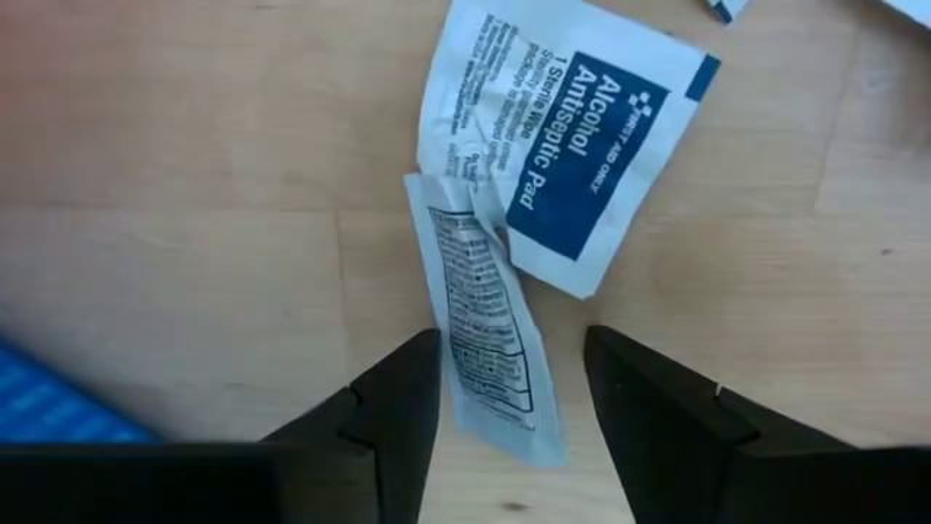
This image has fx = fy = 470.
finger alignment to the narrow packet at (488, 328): left: 6 millimeters, up: 7 millimeters
